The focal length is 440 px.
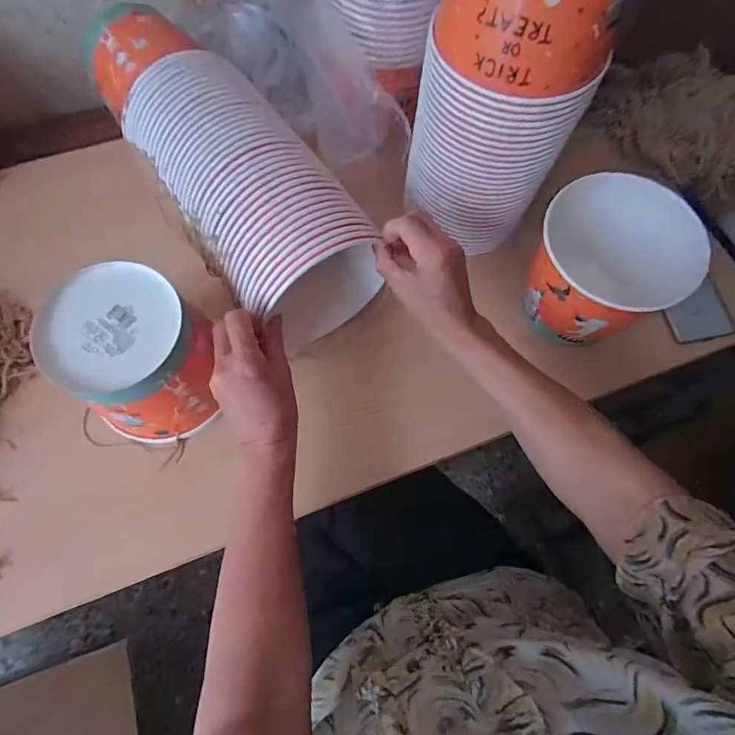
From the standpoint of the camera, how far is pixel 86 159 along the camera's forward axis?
689 mm

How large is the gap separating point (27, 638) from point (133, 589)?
27.1 centimetres

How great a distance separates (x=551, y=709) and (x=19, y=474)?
0.546m

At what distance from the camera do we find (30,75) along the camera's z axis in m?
0.595

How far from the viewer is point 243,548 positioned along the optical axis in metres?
0.373

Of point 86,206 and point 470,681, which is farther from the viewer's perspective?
point 86,206

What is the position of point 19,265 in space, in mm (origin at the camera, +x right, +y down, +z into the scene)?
(-500, -146, 638)

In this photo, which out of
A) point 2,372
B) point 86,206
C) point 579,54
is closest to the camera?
point 579,54

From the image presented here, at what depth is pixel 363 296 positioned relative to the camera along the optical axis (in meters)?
0.525

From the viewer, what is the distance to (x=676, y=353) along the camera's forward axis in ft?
1.866

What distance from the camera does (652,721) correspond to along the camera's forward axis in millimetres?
235

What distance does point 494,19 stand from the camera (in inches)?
13.31

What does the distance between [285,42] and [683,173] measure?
58.1 cm

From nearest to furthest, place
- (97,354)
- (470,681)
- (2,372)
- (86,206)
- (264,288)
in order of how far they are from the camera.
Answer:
(470,681)
(97,354)
(264,288)
(2,372)
(86,206)

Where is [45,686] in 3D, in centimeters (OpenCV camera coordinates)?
(-43.4, 43.1, 60.1)

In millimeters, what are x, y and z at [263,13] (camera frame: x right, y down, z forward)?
(-140, -478, 599)

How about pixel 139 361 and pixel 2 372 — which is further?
pixel 2 372

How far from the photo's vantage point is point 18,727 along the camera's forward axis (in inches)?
22.80

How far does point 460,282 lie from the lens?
41.5 centimetres

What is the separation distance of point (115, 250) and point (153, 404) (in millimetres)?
459

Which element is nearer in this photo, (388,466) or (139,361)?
(139,361)

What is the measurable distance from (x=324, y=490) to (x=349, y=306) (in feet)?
0.691

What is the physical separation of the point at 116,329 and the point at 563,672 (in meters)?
0.440
